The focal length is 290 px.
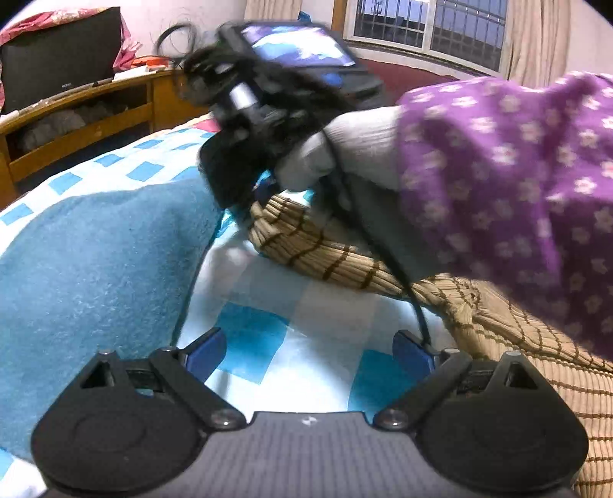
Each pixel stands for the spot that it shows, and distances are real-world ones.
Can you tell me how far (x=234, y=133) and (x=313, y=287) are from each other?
5.09 inches

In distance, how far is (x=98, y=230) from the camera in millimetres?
181

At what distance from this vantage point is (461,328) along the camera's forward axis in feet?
0.661

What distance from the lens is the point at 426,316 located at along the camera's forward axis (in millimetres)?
214

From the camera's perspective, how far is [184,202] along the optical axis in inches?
9.59

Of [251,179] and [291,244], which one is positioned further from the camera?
[291,244]

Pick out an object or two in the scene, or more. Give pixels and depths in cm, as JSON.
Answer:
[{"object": "sleeve", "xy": [307, 245], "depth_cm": 24.7}, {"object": "blue-checked bed cover", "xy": [267, 306], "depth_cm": 21.2}, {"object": "teal cloth", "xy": [88, 268], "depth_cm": 15.2}]

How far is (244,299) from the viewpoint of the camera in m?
0.217

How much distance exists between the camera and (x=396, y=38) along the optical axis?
165.9cm

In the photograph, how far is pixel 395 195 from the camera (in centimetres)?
13.3

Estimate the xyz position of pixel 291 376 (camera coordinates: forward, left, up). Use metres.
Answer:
(0.174, 0.011, -0.072)

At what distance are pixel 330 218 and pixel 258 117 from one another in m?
0.074

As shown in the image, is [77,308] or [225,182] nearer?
[77,308]

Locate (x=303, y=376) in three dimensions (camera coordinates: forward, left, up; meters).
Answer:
(0.175, 0.003, -0.072)

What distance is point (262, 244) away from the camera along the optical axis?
24.8 centimetres

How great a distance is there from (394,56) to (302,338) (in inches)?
90.67

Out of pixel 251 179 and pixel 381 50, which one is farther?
pixel 381 50

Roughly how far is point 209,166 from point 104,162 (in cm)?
42.8
